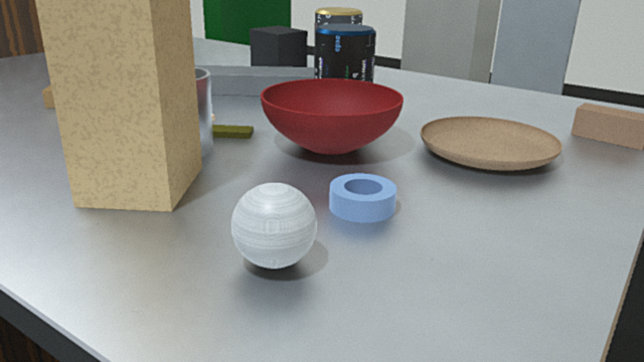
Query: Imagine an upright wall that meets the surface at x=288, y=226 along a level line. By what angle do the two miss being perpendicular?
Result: 65°
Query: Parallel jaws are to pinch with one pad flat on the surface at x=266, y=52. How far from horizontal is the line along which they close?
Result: 0°
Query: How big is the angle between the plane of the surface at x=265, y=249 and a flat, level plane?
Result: 85°
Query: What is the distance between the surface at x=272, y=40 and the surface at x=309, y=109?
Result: 267 millimeters
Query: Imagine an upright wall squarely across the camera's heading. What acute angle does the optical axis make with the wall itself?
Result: 66°
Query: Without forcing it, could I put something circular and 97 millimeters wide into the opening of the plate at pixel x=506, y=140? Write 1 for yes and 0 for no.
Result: 1
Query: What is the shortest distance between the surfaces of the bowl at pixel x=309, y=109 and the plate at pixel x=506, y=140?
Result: 33 millimeters
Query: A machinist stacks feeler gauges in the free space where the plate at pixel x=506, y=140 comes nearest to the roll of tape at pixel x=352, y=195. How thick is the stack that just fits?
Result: 102 millimeters
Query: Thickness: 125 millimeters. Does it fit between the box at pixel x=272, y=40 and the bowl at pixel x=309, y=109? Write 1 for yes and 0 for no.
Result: 1
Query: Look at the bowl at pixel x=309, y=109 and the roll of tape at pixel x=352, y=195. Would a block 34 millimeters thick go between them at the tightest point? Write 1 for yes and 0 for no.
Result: 1
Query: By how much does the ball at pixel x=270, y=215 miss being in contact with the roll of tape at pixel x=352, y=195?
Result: 53 millimeters
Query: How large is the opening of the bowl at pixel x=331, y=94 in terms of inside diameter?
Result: 144 millimeters
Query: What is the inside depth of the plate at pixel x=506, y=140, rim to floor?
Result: 13 millimeters
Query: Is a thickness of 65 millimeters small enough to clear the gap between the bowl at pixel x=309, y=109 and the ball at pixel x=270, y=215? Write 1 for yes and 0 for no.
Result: 1
